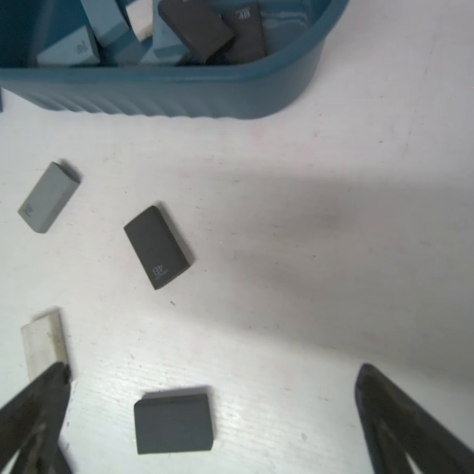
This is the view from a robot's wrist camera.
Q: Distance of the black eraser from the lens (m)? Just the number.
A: 0.164
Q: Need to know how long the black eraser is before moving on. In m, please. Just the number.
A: 0.046
